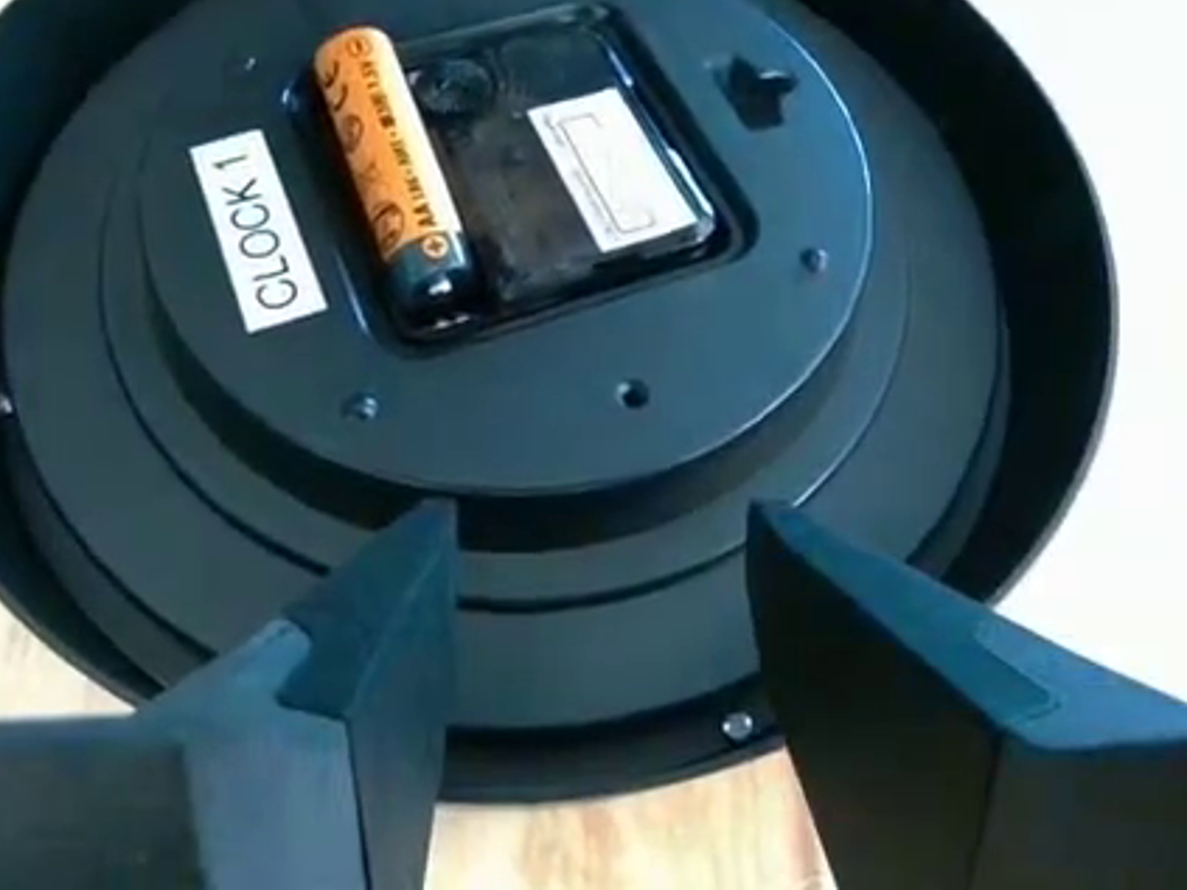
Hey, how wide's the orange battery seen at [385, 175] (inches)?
About 0.6 in.
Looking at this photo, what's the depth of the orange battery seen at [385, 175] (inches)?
Depth: 5.9 in.
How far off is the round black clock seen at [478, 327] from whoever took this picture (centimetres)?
Its depth is about 14.4 cm.
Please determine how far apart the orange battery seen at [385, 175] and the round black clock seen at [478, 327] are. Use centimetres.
It's about 3.1 cm.
